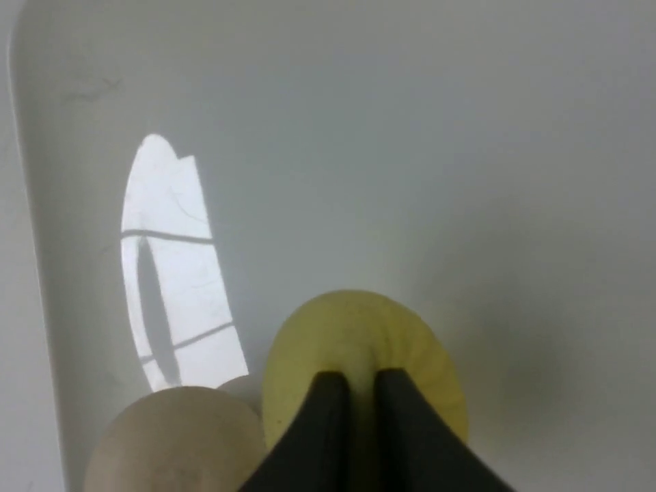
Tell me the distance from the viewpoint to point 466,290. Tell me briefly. 0.176 m from the camera.
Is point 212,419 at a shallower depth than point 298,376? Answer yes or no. no
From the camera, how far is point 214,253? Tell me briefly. Roughly 0.210 m.
